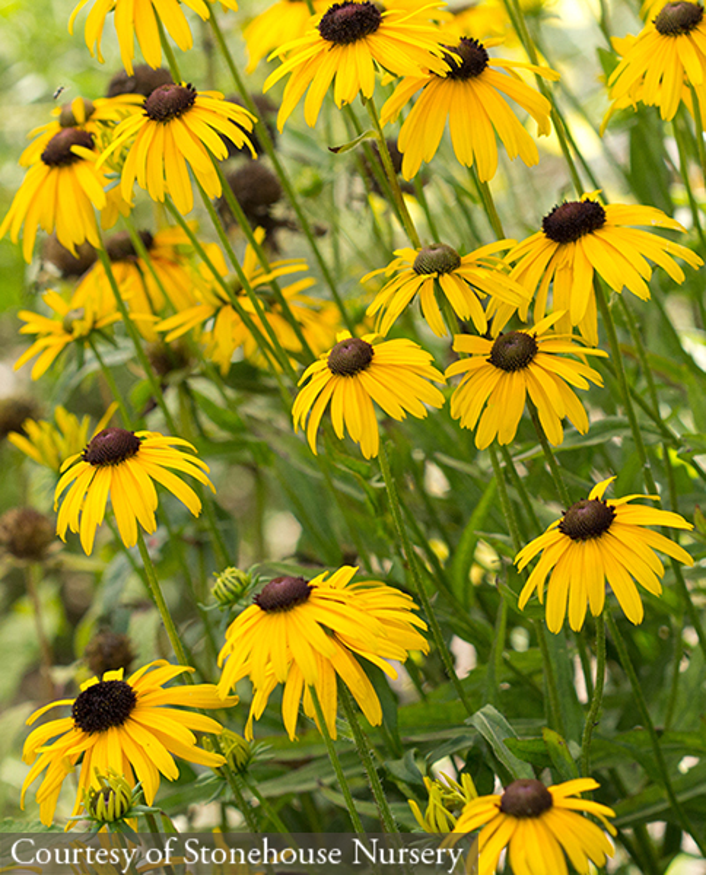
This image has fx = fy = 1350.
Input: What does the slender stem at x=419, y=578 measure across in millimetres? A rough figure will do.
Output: 3 mm
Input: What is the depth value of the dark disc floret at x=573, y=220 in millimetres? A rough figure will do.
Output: 430 mm
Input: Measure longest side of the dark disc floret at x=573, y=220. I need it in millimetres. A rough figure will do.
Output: 21 mm
